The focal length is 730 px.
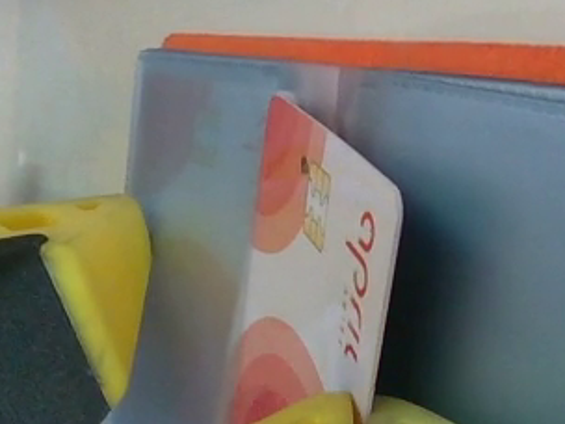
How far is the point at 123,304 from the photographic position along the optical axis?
0.464 feet

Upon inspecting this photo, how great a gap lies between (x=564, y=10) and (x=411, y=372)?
0.053 meters

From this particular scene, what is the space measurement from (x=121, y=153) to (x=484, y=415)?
128mm

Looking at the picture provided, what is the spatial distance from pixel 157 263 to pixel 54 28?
0.111 meters

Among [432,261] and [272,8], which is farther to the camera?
[272,8]

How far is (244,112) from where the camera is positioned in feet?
0.432

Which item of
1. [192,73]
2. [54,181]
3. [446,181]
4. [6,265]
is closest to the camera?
[446,181]

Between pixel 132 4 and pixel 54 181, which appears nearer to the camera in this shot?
pixel 132 4

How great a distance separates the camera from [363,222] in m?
0.092

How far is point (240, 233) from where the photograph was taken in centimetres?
13.2

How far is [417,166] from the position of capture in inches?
3.98

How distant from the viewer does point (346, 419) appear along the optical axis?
85 millimetres

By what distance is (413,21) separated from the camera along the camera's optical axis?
111 millimetres

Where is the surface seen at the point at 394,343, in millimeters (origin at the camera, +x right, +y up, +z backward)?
(16, -19, -106)

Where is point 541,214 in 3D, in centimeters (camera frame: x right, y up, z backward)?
(3.1, 0.0, -8.6)

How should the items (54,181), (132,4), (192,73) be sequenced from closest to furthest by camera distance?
(192,73), (132,4), (54,181)

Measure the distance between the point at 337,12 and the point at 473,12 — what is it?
0.099 feet

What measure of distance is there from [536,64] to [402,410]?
0.047 m

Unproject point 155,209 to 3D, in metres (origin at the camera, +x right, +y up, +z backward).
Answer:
(-0.026, 0.001, -0.157)

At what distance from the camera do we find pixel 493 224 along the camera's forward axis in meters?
0.091

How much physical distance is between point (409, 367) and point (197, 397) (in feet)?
0.186

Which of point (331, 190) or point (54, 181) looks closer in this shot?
point (331, 190)

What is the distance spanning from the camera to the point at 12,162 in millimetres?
266
